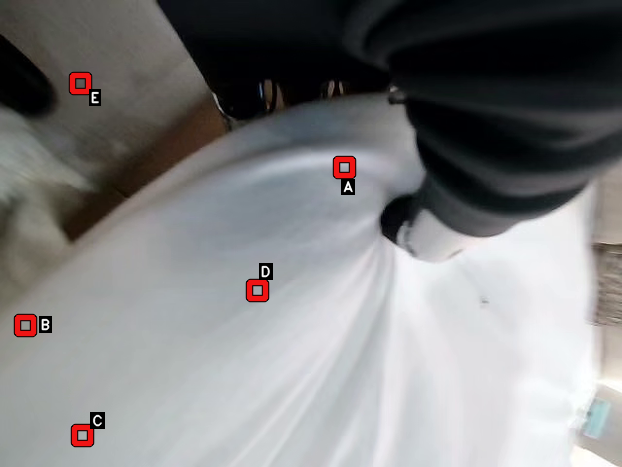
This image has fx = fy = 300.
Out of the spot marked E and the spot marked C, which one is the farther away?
the spot marked E

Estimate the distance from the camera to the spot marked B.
approx. 4.4 in

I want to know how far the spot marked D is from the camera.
approx. 4.6 in

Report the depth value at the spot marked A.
approx. 4.6 in

